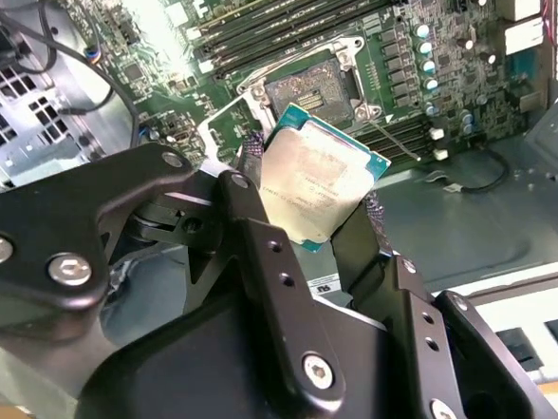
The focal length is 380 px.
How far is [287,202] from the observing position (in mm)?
149

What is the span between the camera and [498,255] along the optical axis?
231 millimetres

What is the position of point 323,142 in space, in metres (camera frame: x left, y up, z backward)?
(-0.016, 0.024, -0.137)

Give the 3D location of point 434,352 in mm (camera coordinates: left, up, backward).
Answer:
(-34, -31, -82)

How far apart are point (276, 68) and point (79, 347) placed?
26.4 cm

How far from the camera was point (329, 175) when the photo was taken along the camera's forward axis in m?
0.142

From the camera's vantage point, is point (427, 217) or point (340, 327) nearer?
point (340, 327)

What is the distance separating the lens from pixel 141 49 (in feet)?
0.936

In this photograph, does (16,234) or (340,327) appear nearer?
(16,234)

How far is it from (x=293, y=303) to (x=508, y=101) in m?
0.303

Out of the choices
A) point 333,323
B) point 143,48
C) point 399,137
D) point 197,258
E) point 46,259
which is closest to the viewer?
point 46,259

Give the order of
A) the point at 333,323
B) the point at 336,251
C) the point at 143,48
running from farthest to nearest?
the point at 143,48, the point at 336,251, the point at 333,323

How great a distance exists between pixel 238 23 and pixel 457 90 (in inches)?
6.95

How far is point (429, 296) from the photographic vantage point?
11.6cm

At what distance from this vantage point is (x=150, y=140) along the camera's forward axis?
32.8cm

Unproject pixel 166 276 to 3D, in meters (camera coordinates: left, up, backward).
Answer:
(0.106, -0.063, -0.353)

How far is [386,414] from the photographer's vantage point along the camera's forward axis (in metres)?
0.069

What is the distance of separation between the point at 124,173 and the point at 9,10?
26.4 centimetres

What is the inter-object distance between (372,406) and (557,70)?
0.910 feet

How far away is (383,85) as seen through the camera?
0.296 meters

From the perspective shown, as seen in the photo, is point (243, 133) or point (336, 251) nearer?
point (336, 251)

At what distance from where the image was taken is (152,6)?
0.880ft

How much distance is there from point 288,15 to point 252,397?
267 mm
